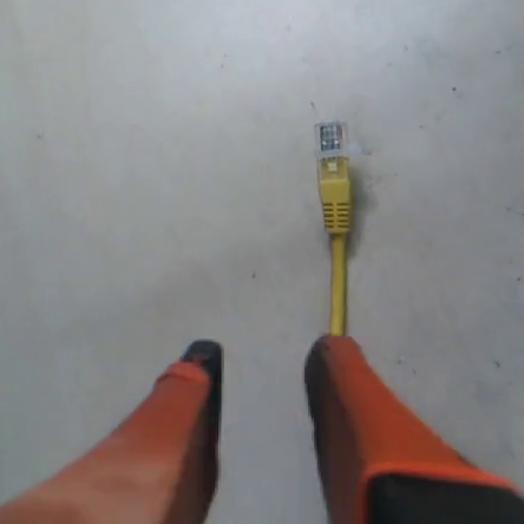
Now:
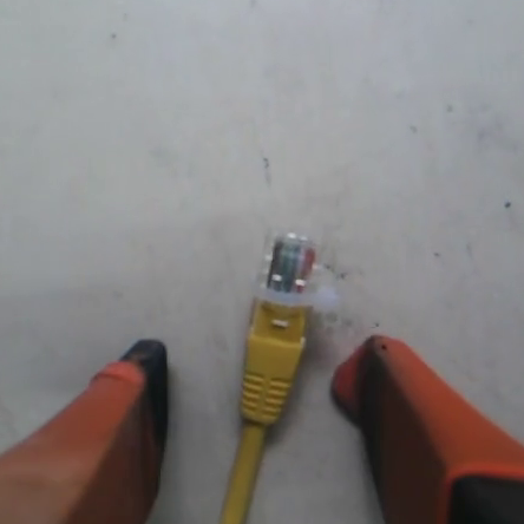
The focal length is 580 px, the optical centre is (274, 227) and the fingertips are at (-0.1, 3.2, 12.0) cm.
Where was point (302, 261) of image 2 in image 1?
[336, 131]
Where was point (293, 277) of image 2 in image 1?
[333, 141]
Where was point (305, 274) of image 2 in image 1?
[339, 137]
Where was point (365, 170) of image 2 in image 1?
[368, 92]
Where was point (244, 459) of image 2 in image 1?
[337, 262]
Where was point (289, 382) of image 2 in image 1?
[347, 204]
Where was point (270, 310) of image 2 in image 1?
[326, 162]
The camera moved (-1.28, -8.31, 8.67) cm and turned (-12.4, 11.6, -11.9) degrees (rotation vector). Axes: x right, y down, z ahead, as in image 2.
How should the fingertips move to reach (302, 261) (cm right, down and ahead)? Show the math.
In image 1: (336, 131)
Lens distortion: small
Without the rotation = (336, 131) rotated by (12.4, -11.6, 11.9) degrees = (252, 0)
Parallax in y = 0 − 261 = -261 px
Pixels from centre = 0 − 227 = -227 px
Depth = (focal length × move down − pixels from centre × move ahead) ÷ parallax = (580 × (-8.31) − (-227) × 8.67) ÷ (-261) = (-4819.8 − (-1968.09)) ÷ (-261) = -2851.71 ÷ (-261) = 10.9 cm
Right of the camera = (x − centre x) × depth ÷ focal length = (302 − 274) × 10.9 ÷ 580 = 0.5 cm
Down from the camera = (y − centre y) × depth ÷ focal length = (261 − 227) × 10.9 ÷ 580 = 0.6 cm
From the fingertips = (right, down, depth) − fingertips = (0.5, 0.6, 10.9) − (-0.1, 3.2, 12.0) = (0.6, -2.6, -1.1) cm
Between the fingers? no
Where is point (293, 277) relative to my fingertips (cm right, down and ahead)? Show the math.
In image 1: (333, 141)
Lens distortion: small
Without the rotation = (333, 141) rotated by (12.4, -11.6, 11.9) degrees = (247, 10)
Parallax in y = 10 − 277 = -267 px
Pixels from centre = 10 − 227 = -217 px
Depth = (focal length × move down − pixels from centre × move ahead) ÷ parallax = (580 × (-8.31) − (-217) × 8.67) ÷ (-267) = (-4819.8 − (-1881.39)) ÷ (-267) = -2938.41 ÷ (-267) = 11.0 cm
Right of the camera = (x − centre x) × depth ÷ focal length = (293 − 274) × 11.0 ÷ 580 = 0.4 cm
Down from the camera = (y − centre y) × depth ÷ focal length = (277 − 227) × 11.0 ÷ 580 = 0.9 cm
From the fingertips = (right, down, depth) − fingertips = (0.4, 0.9, 11.0) − (-0.1, 3.2, 12.0) = (0.5, -2.3, -1.0) cm
Between the fingers? no
